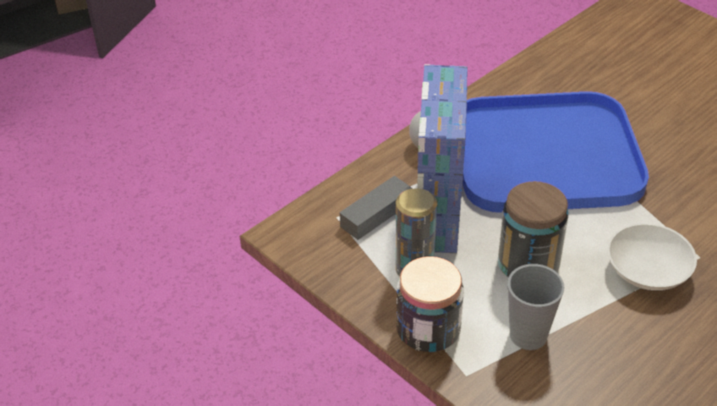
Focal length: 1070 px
**Question:** farther from camera: the tray at (552,149) than the cup at (531,317)? Answer yes or no.
**Answer:** Yes

**Question:** Compute the norm of the vector from point (418,24) to the cup at (531,317). Answer in meters.
**Answer:** 2.10

**Question:** Estimate the camera's range to the jar at (533,227). Answer in meters.
**Answer:** 1.38

**Question:** I want the one farther from the camera, point (612,178) or point (548,275).
**Answer:** point (612,178)

**Question:** closer to camera: point (541,338) or point (418,24)?
**Answer:** point (541,338)

**Question:** More than 0.65 metres between the camera and point (453,260)? Answer yes or no.
**Answer:** Yes

**Question:** how far between the tray at (552,149) and the block at (372,208)
Answer in meters.
**Answer:** 0.32

